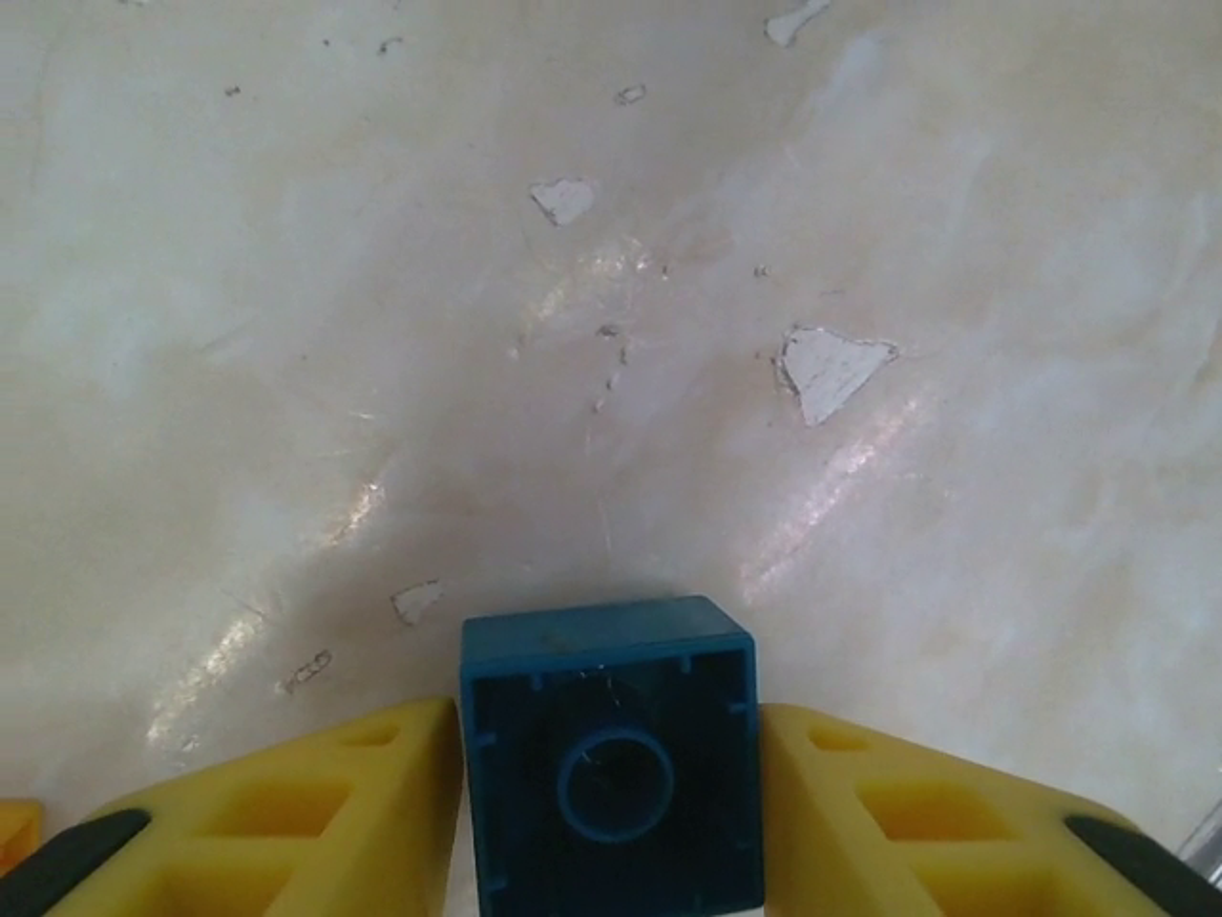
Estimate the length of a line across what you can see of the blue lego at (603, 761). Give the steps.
Actual size ≈ 3.2 cm
Edges: (468, 770), (757, 752)
Size in pixels = √((757 − 468)² + (770 − 752)²) = 290 px
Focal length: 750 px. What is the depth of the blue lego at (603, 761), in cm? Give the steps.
Depth = focal length × actual size ÷ size in pixels = 750 × 3.2 ÷ 290 = 8.3 cm
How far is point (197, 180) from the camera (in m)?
0.089
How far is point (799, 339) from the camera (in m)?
0.103
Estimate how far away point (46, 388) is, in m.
0.089
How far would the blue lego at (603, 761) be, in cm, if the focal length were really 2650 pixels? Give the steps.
Depth = focal length × actual size ÷ size in pixels = 2650 × 3.2 ÷ 290 = 29.2 cm
